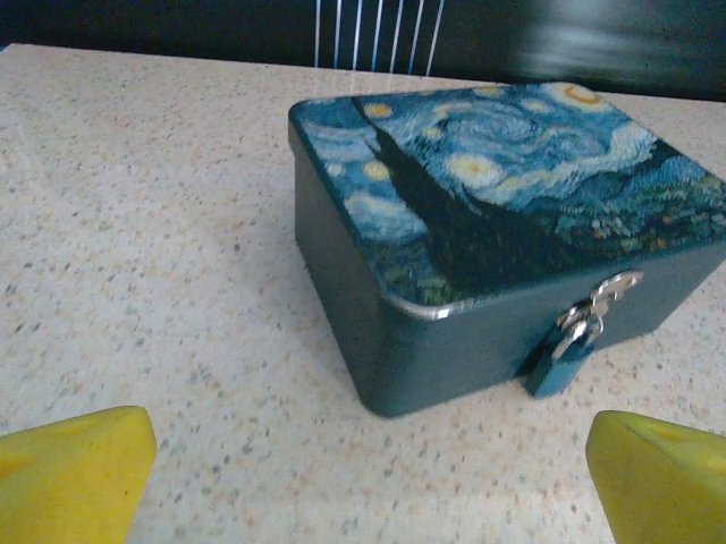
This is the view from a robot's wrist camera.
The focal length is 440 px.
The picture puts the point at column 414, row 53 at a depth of 16.8 inches.
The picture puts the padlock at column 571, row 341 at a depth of 6.7 inches.
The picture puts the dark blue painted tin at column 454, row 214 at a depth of 6.1 inches.
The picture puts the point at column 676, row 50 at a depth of 17.4 inches.
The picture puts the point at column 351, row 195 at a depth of 6.2 inches.
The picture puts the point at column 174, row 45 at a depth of 16.2 inches.
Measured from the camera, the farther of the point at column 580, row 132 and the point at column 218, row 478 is the point at column 580, row 132.
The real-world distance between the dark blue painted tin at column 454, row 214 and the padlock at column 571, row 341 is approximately 2.7 inches.
